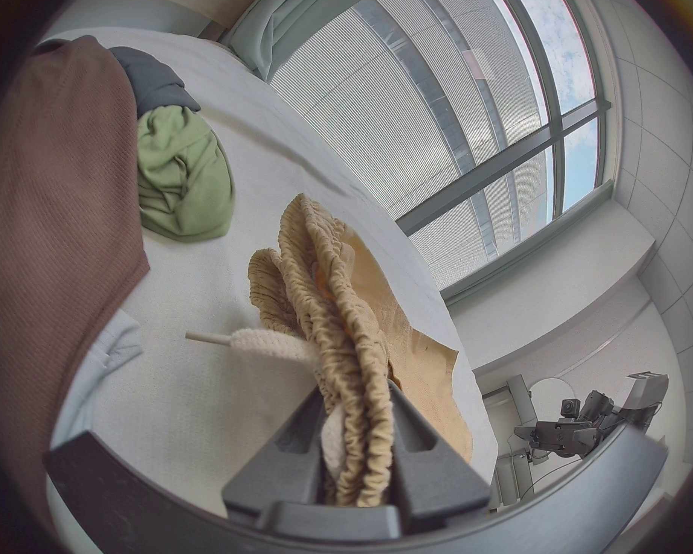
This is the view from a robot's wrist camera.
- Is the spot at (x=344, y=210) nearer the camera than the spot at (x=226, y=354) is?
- No
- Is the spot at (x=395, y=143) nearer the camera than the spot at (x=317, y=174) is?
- No
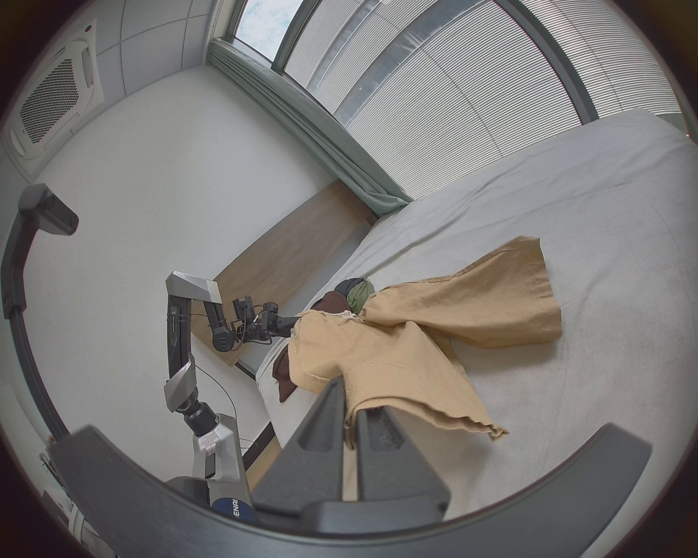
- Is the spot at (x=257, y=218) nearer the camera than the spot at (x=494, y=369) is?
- No
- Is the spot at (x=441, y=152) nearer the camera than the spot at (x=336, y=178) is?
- Yes
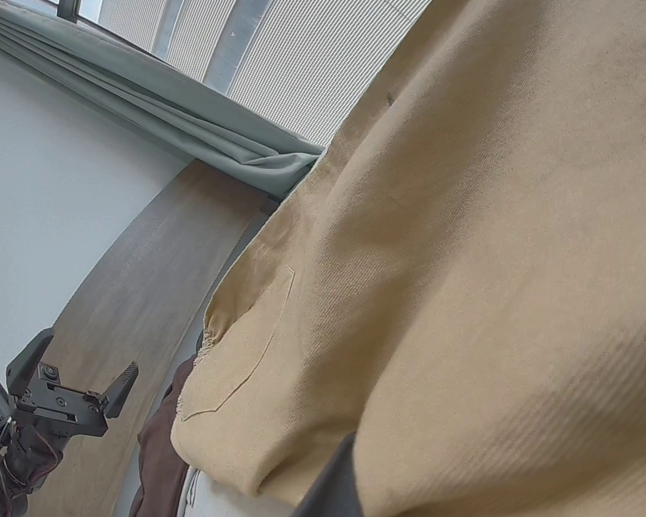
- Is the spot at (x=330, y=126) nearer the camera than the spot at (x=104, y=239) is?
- No
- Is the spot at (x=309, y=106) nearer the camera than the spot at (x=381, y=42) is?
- No
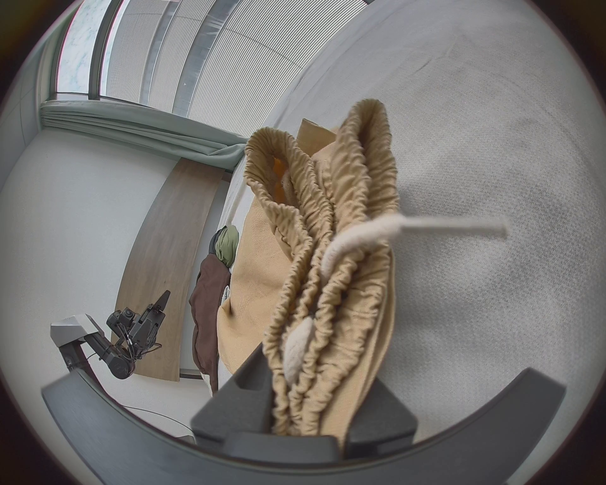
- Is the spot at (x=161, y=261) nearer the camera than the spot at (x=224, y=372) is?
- No
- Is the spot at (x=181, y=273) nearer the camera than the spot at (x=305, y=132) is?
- No
